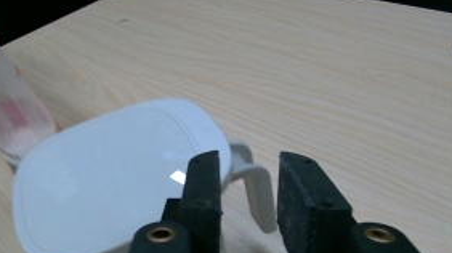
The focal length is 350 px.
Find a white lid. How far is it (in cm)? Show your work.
Location: (95, 186)
Edge pixels: (25, 248), (201, 109)
Span in pixels = √((201 − 25)² + (248 − 109)²) = 224 px
Real span ≈ 9.4 cm
Distance from the camera = focal length × real span ÷ span in pixels = 350 × 9.4 ÷ 224 = 14.7 cm
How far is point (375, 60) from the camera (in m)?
0.371
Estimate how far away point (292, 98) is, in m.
0.342
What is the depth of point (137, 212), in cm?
12.8
